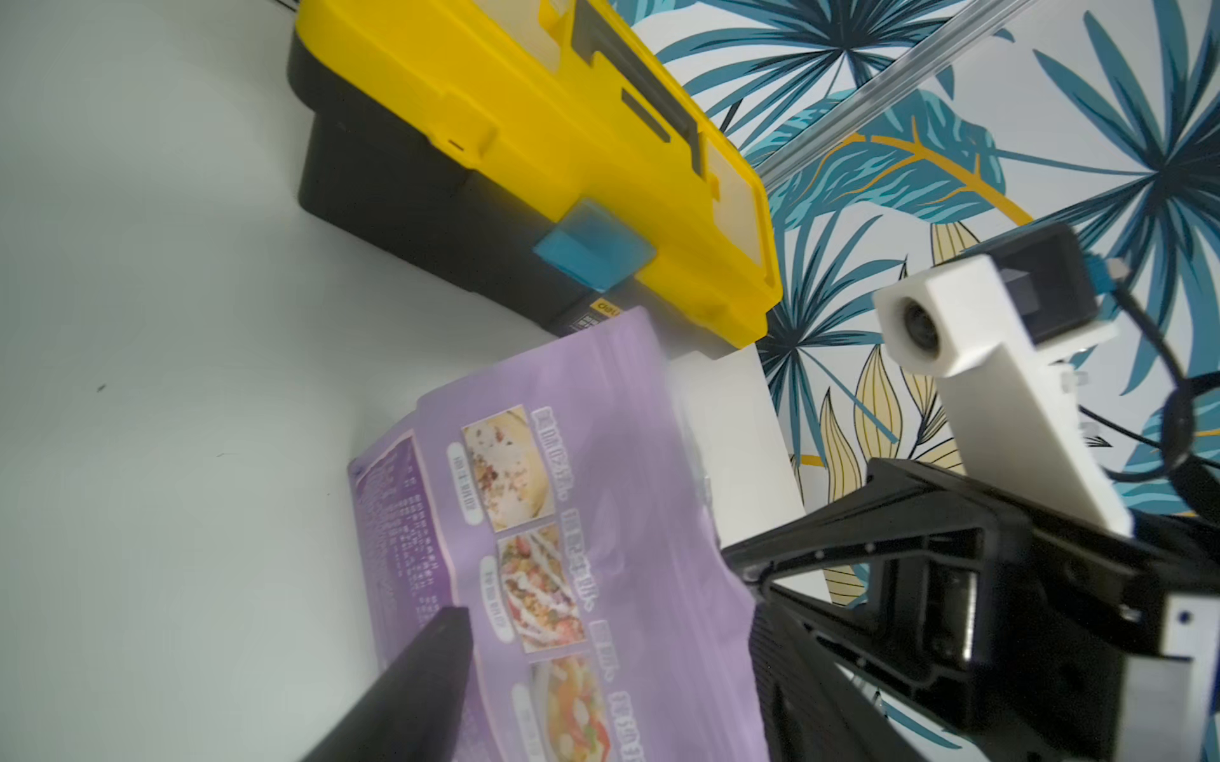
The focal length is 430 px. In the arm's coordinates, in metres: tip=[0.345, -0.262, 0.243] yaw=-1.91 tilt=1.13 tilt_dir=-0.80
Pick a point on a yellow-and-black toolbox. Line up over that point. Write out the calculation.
Yellow-and-black toolbox: pixel (528, 131)
Going straight down, the gripper lands at: (334, 616)
Error right in the image ≈ -0.003 m
Error up in the image ≈ 0.217 m
Image right, in the arm's axes = (cos(yaw), sin(yaw)) = (cos(-1.91), sin(-1.91)) = (-0.333, -0.943)
Image up, in the arm's axes = (-sin(yaw), cos(yaw)) = (0.943, -0.333)
Move = error right × image right + error up × image up = -0.003 × (-0.333, -0.943) + 0.217 × (0.943, -0.333) = (0.206, -0.069) m
Target = tip + move = (0.345, -0.262) + (0.206, -0.069) = (0.551, -0.331) m
Distance to move = √(0.206² + (-0.069)²) = 0.217 m
Lined up to begin with (within 0.02 m)? 0.217 ≥ 0.02, so no
